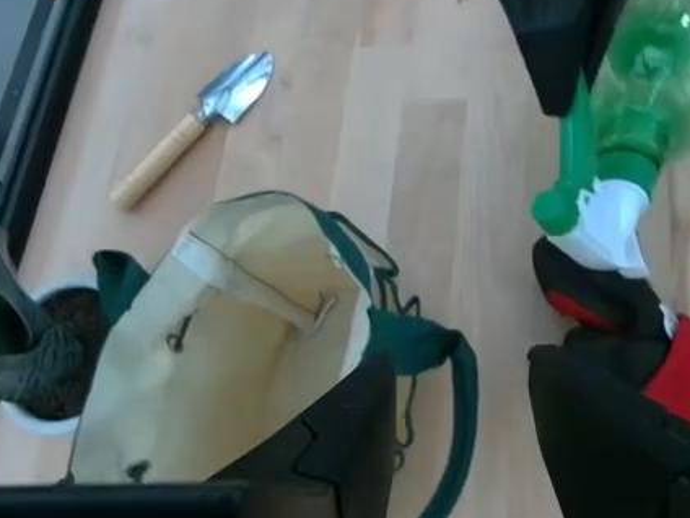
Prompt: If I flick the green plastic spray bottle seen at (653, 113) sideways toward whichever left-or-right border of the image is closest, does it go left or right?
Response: right

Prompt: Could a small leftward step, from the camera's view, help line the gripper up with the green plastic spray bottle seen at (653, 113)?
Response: no

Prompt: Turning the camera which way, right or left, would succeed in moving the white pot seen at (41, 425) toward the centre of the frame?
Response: left

